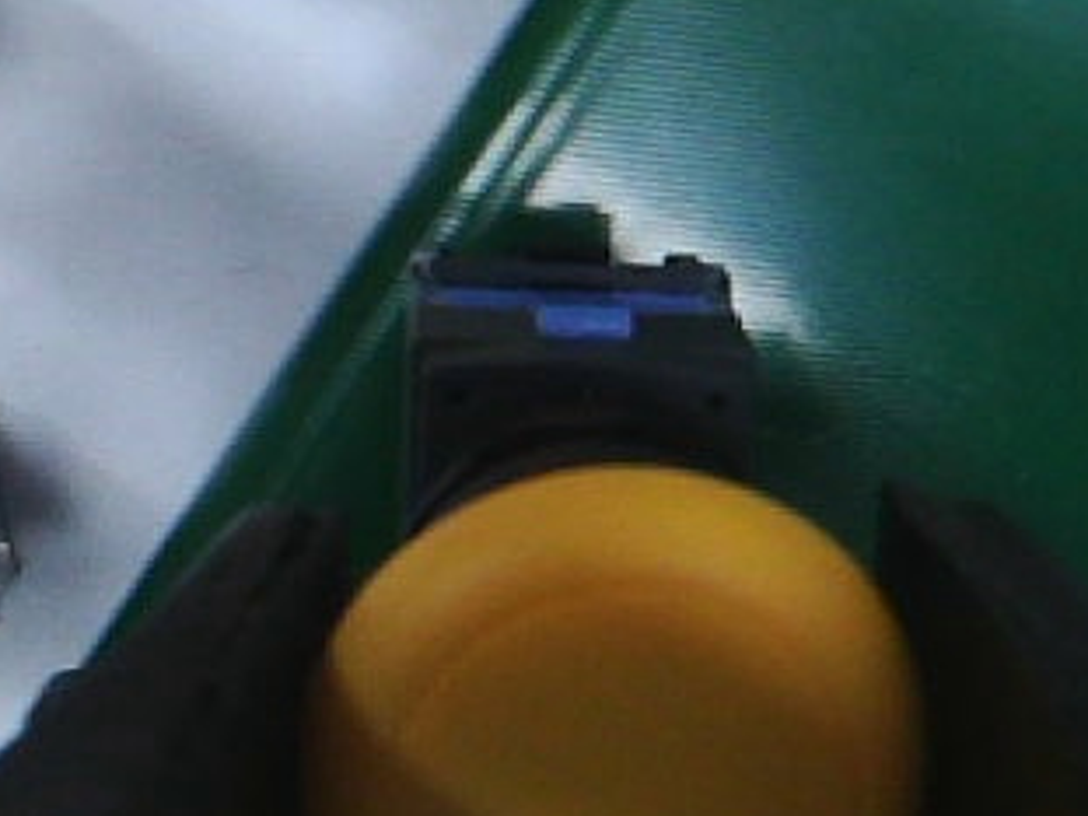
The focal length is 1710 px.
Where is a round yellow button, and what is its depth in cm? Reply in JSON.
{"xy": [613, 723], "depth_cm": 10.1}
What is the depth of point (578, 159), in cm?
20.3
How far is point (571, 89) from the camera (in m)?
0.204
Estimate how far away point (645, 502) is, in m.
0.106
